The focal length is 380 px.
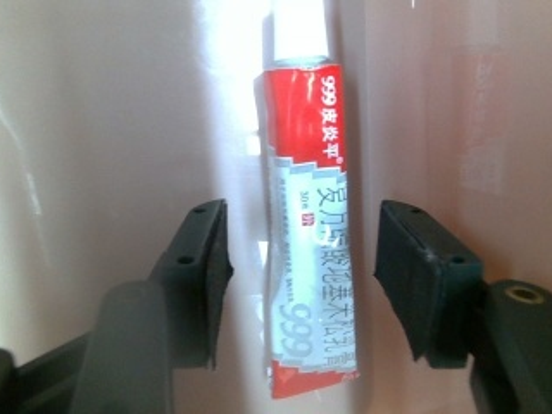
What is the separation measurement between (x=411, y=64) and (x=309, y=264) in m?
0.072

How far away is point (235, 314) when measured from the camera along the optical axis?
0.132 m

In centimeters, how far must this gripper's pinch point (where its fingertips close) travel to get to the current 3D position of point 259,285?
2.9

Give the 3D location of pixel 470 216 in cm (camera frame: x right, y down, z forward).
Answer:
(7.2, 0.4, 13.9)

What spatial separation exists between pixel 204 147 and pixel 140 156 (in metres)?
0.020

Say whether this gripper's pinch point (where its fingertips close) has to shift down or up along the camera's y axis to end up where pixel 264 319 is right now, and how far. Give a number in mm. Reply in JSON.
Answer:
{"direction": "down", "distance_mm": 32}

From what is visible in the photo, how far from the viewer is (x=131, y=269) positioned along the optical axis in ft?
0.408

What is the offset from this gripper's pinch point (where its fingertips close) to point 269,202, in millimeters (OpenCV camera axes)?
(-9, -10, 11)

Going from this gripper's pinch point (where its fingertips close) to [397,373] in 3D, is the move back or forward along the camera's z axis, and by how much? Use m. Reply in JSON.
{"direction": "forward", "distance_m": 0.039}

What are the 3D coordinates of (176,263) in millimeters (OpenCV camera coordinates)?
(-19, 11, 73)

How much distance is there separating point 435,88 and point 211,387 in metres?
0.132

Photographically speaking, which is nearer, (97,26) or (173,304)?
(173,304)

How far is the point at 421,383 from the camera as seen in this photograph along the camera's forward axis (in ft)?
0.509

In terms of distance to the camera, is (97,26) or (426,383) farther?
(426,383)

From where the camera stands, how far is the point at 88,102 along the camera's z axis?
0.109 m

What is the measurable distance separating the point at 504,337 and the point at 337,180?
5.8 cm

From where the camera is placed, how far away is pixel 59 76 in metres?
0.106

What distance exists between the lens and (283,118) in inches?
4.00

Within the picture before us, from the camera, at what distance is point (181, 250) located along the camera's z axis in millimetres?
78

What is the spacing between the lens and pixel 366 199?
0.130 metres

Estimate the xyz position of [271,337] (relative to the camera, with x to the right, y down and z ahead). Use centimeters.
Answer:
(-0.2, 4.5, 12.8)

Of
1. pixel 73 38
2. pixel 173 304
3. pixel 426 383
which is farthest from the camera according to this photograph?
pixel 426 383

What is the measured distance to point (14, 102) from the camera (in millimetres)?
106

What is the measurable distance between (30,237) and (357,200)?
108 millimetres

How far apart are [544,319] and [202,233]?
6.6cm

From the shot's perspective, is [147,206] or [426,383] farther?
[426,383]

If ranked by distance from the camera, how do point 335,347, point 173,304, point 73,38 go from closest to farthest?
point 173,304 → point 73,38 → point 335,347
